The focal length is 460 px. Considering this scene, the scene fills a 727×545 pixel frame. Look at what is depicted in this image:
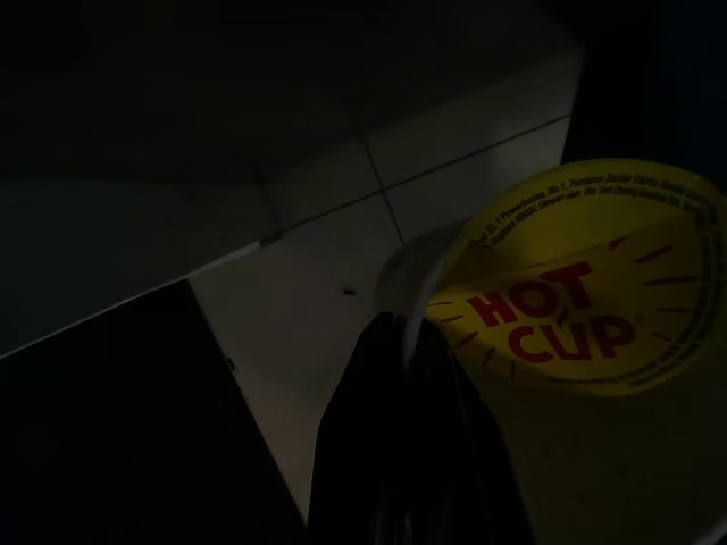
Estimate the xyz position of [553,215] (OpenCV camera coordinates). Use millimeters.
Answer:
(44, -14, 110)

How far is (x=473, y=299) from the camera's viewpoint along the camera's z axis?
0.140 m

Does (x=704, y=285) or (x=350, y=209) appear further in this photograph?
(x=350, y=209)

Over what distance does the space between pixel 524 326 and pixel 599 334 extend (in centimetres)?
2.1

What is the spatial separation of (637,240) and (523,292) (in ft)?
0.109

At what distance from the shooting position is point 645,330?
0.129 metres

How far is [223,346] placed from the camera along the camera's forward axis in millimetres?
795

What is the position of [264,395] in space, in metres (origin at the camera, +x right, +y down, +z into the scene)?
(-0.183, 0.212, 0.816)

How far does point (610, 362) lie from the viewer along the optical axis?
0.138 m

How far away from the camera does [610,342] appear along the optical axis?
0.135 metres

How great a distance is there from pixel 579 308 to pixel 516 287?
0.020 m

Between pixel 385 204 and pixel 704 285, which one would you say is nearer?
pixel 704 285

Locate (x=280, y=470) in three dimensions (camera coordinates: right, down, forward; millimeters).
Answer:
(-163, 360, 852)

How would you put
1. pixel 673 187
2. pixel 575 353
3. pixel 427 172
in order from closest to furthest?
pixel 673 187 < pixel 575 353 < pixel 427 172

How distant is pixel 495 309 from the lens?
0.140m

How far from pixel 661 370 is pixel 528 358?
0.036m

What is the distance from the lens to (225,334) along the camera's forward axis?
2.587 ft

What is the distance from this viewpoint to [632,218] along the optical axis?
0.109m

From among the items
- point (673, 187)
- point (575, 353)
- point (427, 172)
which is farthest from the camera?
point (427, 172)

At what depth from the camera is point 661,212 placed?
106 mm

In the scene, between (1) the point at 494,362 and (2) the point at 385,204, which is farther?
(2) the point at 385,204

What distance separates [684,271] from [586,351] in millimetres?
35
